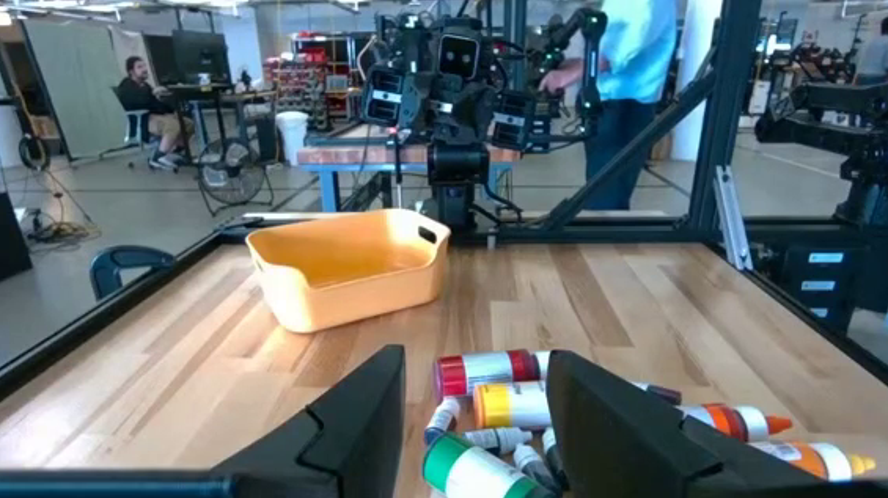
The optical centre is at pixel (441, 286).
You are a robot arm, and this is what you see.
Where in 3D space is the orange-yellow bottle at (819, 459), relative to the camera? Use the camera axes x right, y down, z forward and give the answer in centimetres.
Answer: (22.1, 10.2, 29.3)
